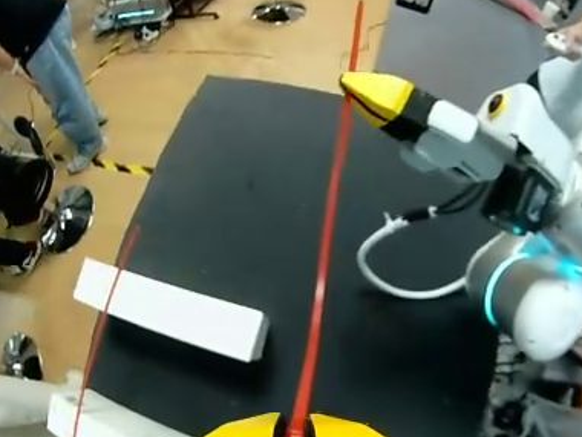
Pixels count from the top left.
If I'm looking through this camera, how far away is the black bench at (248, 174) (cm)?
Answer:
around 58.1 cm
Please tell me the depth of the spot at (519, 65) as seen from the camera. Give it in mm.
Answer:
around 1173 mm
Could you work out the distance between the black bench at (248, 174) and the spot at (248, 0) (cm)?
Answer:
around 230.2 cm
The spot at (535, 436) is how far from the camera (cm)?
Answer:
around 70.4 cm
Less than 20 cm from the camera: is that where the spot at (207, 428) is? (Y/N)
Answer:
N
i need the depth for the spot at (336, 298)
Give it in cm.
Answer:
around 49.0 cm
